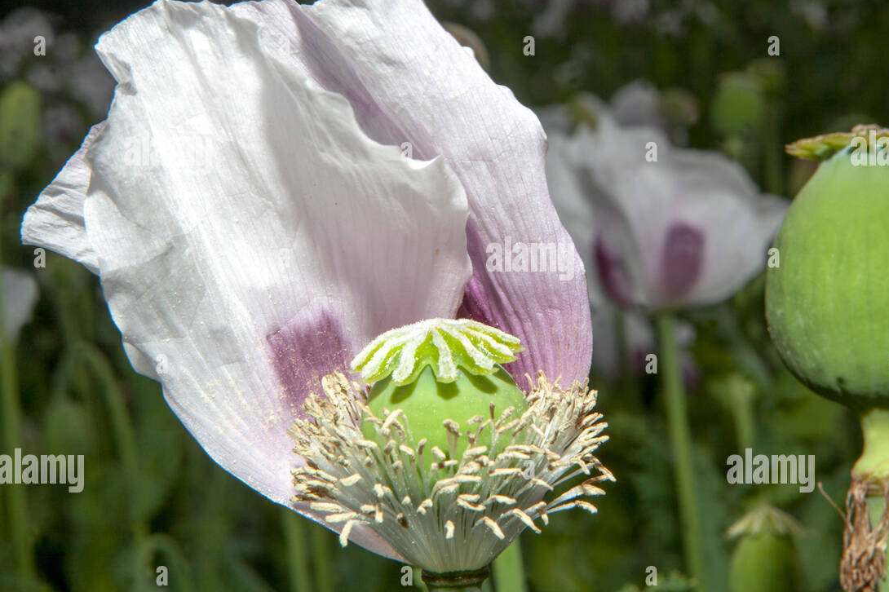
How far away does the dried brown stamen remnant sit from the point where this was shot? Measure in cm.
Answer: I'd say 26.0 centimetres.
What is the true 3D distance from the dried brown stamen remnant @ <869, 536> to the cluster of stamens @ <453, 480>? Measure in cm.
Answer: The distance is about 6.4 centimetres.
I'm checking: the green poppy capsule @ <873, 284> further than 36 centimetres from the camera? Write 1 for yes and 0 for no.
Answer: 0
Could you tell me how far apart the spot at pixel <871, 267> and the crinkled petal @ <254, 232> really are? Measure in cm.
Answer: About 9.3 centimetres.
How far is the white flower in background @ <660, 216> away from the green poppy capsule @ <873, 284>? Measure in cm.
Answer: I get 27.3 centimetres.
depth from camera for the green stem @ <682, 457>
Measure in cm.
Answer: The green stem @ <682, 457> sits about 46.1 centimetres away.
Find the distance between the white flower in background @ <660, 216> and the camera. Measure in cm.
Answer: 52.7 centimetres, roughly.
